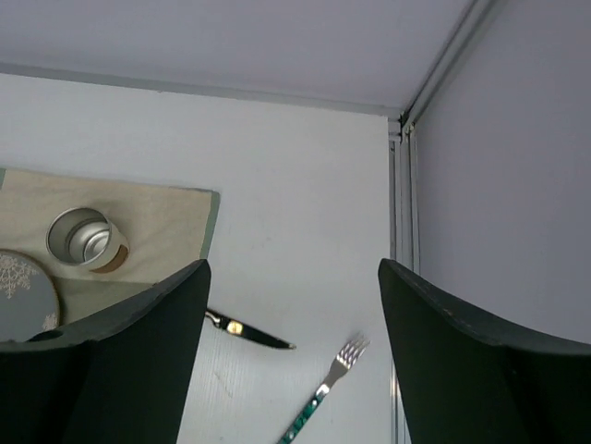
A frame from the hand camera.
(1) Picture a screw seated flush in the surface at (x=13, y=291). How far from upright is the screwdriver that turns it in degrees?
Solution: approximately 3°
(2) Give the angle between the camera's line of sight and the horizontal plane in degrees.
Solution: approximately 69°
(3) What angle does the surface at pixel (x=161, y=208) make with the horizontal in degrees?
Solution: approximately 3°
